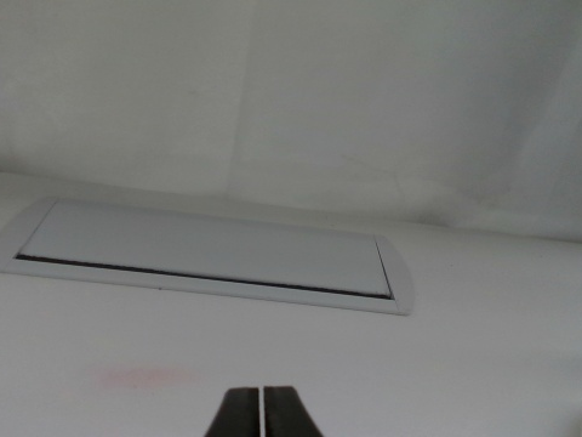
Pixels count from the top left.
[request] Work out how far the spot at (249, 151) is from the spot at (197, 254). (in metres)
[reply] 0.122 metres
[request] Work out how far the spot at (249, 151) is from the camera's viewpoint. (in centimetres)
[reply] 53.6 centimetres
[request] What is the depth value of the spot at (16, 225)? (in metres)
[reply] 0.467 metres
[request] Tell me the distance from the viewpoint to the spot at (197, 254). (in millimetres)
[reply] 474 millimetres
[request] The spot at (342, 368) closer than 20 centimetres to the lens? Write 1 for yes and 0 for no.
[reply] 0
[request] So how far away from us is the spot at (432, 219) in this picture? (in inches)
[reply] 22.8 inches
